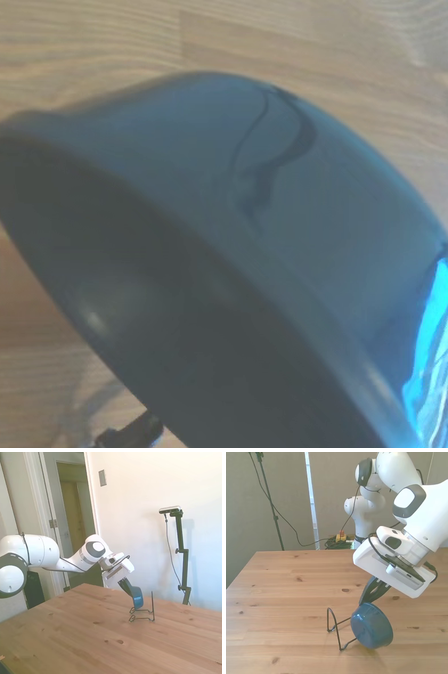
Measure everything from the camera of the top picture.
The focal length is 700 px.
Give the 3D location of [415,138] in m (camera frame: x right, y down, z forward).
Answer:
(0.094, -0.042, 0.338)

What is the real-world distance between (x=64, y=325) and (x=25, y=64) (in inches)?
3.48

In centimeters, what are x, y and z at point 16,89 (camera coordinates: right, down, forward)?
(-6.8, -4.5, 23.9)

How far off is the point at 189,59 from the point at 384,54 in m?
0.110

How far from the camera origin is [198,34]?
27.9cm

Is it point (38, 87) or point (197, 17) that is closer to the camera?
point (38, 87)

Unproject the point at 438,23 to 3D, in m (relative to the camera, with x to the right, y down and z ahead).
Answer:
(0.111, -0.104, 0.360)

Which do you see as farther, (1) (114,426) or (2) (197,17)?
(2) (197,17)

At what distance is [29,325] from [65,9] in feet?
0.361

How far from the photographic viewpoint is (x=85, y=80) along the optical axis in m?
0.252

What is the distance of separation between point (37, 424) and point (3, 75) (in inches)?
4.46

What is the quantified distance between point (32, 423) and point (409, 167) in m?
0.205

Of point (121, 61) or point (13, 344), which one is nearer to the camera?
point (13, 344)

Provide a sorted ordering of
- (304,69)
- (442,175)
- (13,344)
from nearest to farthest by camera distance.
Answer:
(13,344), (304,69), (442,175)

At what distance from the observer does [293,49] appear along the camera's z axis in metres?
0.305

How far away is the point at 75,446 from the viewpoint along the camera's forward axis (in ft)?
0.758

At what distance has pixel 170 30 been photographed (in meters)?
0.273

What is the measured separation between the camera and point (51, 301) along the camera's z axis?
234mm

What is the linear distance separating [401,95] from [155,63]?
0.433 ft

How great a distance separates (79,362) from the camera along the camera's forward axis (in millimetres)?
236

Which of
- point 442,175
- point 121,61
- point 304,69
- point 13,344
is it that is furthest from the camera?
point 442,175

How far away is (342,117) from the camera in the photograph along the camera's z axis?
1.033 ft

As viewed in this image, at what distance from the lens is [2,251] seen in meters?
0.229
